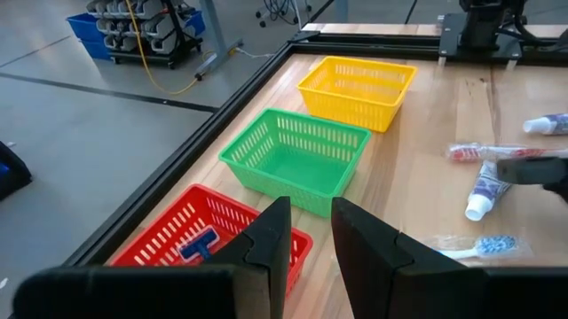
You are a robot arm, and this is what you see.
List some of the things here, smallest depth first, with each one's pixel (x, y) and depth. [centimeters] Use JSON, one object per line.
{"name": "wrapped blue toothbrush", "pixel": [489, 246], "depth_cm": 25.9}
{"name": "red plastic basket", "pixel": [200, 206], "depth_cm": 31.7}
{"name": "black metal rack", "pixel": [99, 246], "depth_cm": 31.8}
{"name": "toothpaste tube", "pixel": [553, 124], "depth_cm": 35.8}
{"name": "green plastic basket", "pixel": [311, 161], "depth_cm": 39.1}
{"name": "yellow plastic basket", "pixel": [368, 94], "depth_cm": 48.1}
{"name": "black metal rack", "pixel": [185, 43], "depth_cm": 301.0}
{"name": "blue plastic bin", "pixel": [83, 25], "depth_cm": 311.9}
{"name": "blue plastic bin", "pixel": [196, 20], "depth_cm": 316.6}
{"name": "blue plastic bin", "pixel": [97, 50], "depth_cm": 330.6}

